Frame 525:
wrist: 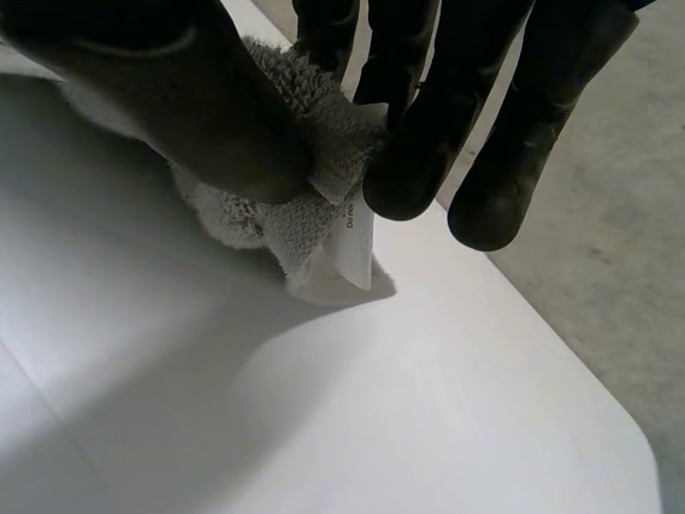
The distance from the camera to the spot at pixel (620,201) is 22.1 inches.
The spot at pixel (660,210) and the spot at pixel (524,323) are 7.9 inches apart.
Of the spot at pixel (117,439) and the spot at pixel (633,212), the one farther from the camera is the spot at pixel (633,212).
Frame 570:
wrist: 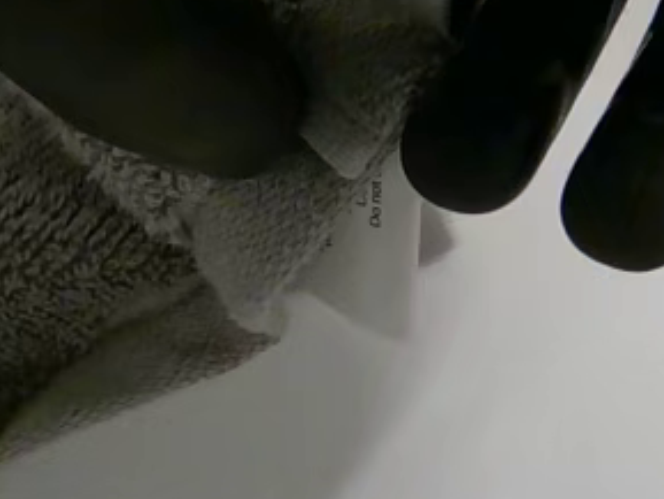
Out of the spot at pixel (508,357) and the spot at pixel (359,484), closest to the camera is the spot at pixel (359,484).
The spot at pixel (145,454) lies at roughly 7.7 inches from the camera.
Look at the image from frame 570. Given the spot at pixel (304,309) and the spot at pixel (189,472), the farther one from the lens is the spot at pixel (304,309).
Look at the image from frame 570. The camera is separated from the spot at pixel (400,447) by 9.3 inches.
